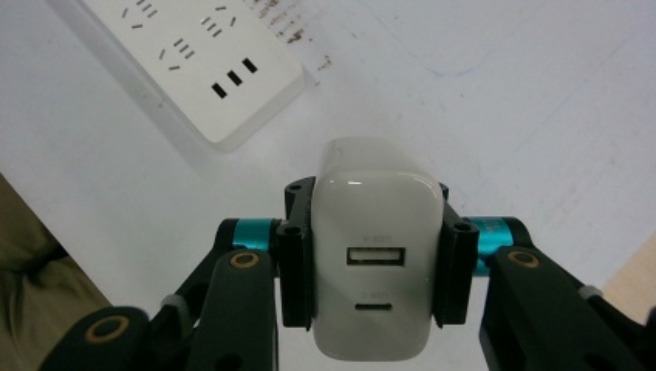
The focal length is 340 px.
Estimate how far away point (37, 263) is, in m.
0.382
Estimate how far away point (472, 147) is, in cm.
26.9
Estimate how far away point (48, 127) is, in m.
0.256
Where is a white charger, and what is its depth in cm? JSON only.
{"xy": [376, 197], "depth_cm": 7.7}
